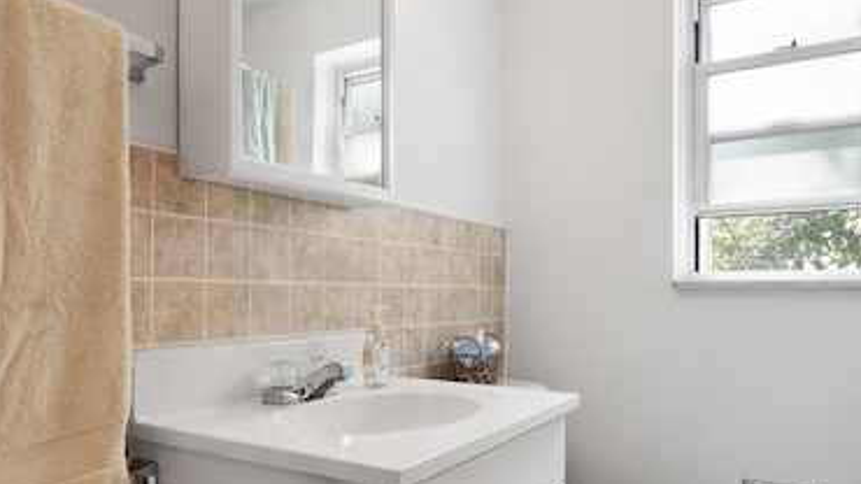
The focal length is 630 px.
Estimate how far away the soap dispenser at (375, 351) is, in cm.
147.8
